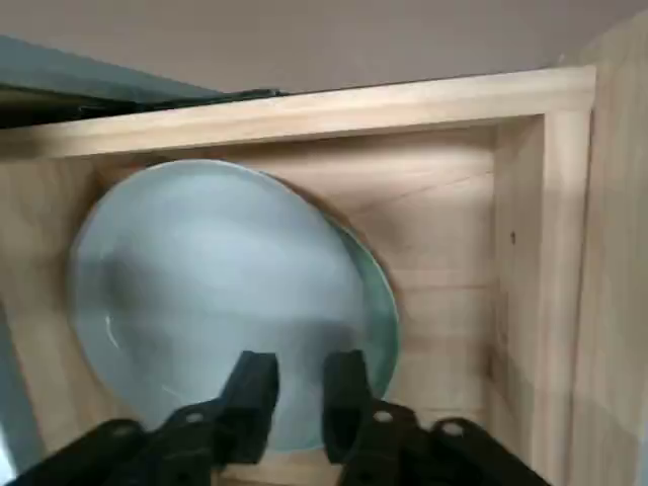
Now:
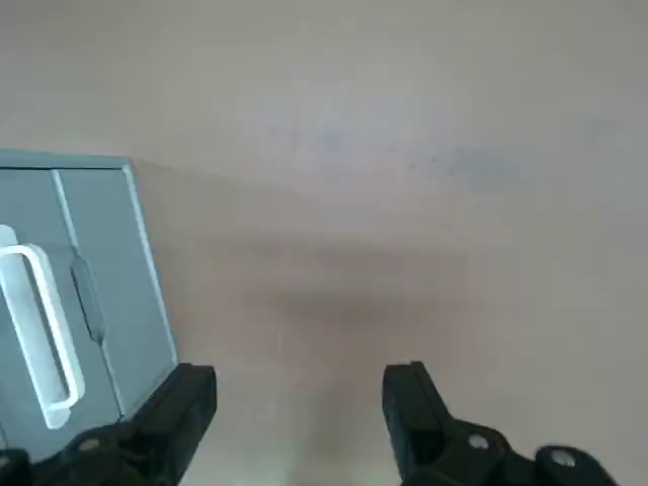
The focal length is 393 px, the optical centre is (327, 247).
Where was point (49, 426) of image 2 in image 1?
out of view
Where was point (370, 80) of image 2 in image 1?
out of view
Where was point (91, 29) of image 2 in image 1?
out of view
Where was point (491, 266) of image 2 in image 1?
out of view
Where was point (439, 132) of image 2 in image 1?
out of view
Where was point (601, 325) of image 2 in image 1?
out of view
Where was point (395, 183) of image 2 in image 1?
out of view
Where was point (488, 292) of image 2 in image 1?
out of view
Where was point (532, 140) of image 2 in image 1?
out of view
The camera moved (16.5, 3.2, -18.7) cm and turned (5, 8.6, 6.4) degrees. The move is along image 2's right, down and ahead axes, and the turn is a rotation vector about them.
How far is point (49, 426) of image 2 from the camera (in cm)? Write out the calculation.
Match in image 1: out of view, so can't triangulate
Depth by eye ≈ 37.8 cm
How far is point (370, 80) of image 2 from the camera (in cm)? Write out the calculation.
Match in image 1: out of view, so can't triangulate
Depth by eye ≈ 56.7 cm
